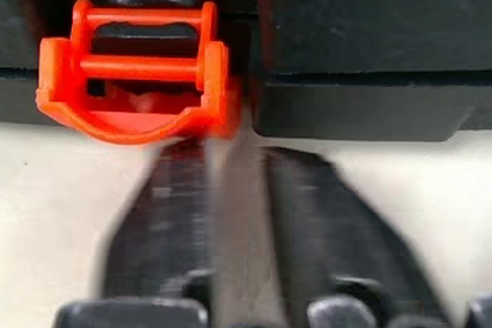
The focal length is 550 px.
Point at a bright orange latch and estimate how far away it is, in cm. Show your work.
Position in the image: (126, 117)
Edges: (40, 71), (228, 73)
Span in pixels = √((228 − 40)² + (73 − 71)²) = 188 px
Actual span ≈ 2.7 cm
Depth = focal length × actual span / span in pixels = 550 × 2.7 / 188 = 7.9 cm
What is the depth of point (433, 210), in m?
0.107
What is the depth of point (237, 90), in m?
0.100
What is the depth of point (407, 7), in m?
0.069
